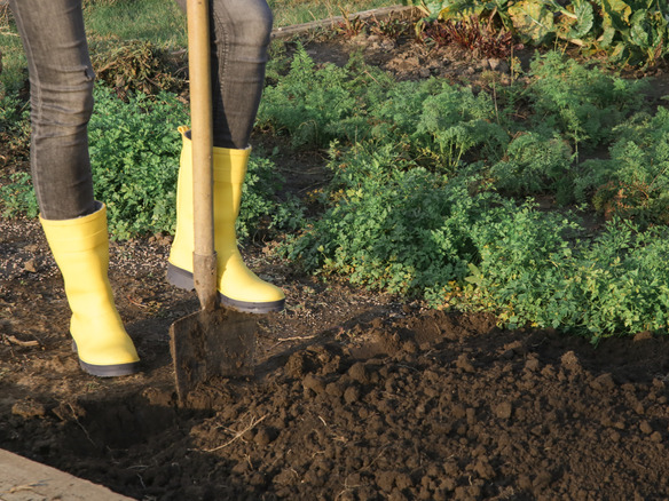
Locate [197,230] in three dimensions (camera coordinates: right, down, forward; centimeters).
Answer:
(-43, -6, 278)

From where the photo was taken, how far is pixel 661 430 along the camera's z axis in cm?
262

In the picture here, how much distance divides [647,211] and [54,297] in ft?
9.41

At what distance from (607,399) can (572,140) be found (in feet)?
9.39

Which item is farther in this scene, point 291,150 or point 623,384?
point 291,150

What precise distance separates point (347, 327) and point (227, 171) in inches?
35.3

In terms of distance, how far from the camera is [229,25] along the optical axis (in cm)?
271

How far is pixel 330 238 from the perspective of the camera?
13.2ft

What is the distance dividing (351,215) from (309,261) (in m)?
0.28

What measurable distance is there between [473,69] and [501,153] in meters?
1.51

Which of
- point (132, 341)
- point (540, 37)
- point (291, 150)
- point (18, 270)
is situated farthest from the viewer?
point (540, 37)

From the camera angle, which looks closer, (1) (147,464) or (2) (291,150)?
(1) (147,464)

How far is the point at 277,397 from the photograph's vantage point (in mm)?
2745

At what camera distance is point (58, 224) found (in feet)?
9.18

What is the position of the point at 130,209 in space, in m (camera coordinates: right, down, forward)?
(-1.01, -0.20, 4.38)

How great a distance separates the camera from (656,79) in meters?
6.23

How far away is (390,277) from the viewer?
12.6 feet

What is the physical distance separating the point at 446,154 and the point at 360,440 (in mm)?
2719

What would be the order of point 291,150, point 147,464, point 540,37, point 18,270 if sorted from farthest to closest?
1. point 540,37
2. point 291,150
3. point 18,270
4. point 147,464

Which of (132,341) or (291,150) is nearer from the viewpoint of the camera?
(132,341)

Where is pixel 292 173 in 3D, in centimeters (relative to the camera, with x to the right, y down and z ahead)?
(-24, -45, 516)

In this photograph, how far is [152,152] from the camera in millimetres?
4440

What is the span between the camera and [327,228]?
4035mm
